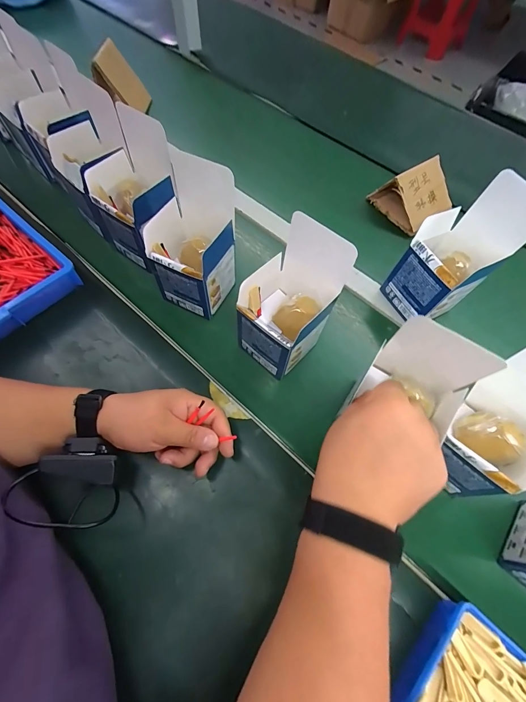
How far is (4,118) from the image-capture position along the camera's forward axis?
1.690 ft

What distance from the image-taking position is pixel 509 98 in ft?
5.945

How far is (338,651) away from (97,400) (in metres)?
0.286

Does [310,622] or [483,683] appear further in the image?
[483,683]

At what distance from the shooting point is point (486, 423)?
0.328m

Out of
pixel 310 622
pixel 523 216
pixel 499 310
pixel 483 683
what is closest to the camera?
pixel 310 622

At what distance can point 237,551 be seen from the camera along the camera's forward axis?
1.159ft

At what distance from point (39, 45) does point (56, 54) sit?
0.143 feet

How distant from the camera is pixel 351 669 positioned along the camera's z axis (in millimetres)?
192

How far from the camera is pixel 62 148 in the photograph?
44.3 cm

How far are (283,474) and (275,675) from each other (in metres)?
0.182

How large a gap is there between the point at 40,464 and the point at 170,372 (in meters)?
0.181

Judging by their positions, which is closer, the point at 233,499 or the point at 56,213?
the point at 233,499

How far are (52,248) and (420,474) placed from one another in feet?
1.679

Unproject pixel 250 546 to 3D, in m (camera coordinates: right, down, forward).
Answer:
(-0.014, 0.218, 0.354)

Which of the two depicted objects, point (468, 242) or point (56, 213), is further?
point (56, 213)

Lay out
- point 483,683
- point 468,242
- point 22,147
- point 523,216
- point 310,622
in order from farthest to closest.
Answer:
point 22,147 → point 468,242 → point 523,216 → point 483,683 → point 310,622

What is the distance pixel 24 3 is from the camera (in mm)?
703

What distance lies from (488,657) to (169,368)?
0.444 meters

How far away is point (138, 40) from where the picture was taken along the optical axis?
2.765 feet

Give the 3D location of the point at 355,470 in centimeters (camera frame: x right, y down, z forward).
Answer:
(6.9, 9.0, 23.8)

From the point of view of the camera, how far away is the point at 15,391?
1.104 feet

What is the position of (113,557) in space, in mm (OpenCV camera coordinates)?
(-158, 218, 336)
